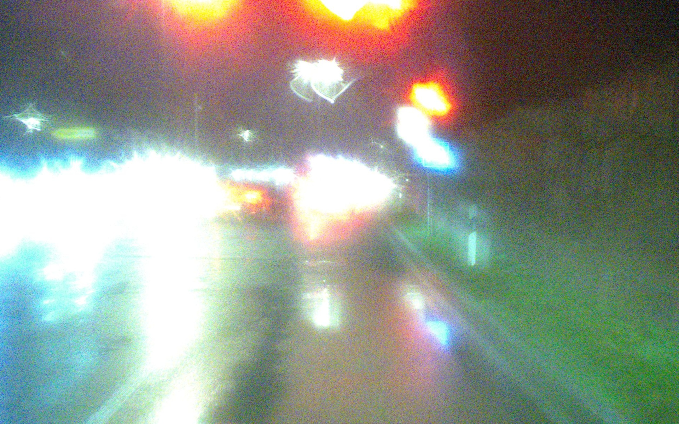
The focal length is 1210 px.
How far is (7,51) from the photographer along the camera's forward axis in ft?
122

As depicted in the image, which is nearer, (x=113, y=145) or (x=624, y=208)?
(x=624, y=208)

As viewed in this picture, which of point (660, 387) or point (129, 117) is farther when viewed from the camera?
point (129, 117)

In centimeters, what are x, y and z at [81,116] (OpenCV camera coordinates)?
(-801, -283, 3795)

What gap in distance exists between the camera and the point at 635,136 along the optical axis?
12.6 metres

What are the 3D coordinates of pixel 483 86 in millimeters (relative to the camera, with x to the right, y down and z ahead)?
(3426, -2836, 28460)

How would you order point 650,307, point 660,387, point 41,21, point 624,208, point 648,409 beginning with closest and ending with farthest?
point 648,409, point 660,387, point 650,307, point 624,208, point 41,21

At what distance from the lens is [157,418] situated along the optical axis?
25.5 ft

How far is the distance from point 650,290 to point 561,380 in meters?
2.07

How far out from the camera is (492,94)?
28.5 metres

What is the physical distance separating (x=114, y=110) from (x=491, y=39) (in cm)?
1441

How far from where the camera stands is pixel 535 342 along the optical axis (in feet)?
36.5

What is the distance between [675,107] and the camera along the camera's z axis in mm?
10883

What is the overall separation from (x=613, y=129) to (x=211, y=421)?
701cm

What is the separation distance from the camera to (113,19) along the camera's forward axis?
37886mm

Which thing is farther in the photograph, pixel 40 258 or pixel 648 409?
pixel 40 258

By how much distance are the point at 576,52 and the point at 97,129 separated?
586 inches

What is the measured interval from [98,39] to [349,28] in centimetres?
1233

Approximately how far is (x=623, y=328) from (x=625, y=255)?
139 cm

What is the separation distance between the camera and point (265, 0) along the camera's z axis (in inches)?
1123

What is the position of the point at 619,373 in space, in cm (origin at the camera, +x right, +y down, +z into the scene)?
(207, 121, 888)

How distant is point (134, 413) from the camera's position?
26.0 feet

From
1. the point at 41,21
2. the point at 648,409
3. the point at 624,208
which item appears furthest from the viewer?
the point at 41,21
